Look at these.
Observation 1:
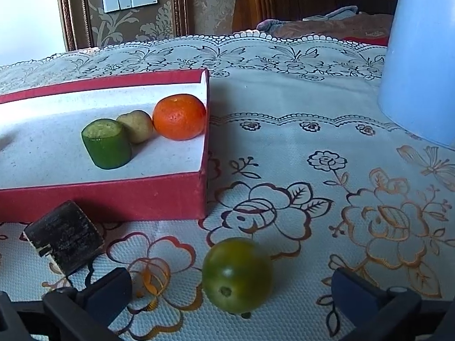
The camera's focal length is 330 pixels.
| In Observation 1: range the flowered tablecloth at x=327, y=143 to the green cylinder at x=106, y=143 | 17 cm |
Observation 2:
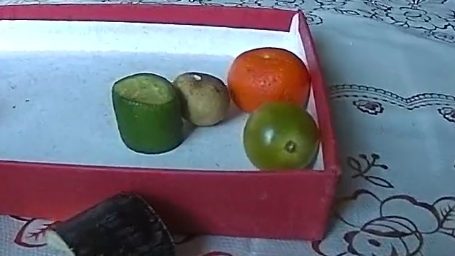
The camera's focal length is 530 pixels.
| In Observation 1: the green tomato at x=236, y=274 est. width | 3 cm |
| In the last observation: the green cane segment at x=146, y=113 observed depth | 24 cm |
